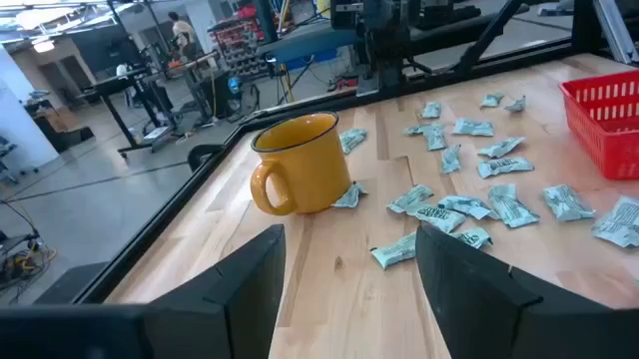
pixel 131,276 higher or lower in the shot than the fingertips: lower
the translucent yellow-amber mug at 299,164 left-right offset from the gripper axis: 3.5 cm left
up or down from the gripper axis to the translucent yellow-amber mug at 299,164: down
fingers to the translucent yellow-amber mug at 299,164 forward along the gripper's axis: 22.0 cm
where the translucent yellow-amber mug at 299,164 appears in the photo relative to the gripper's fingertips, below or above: above
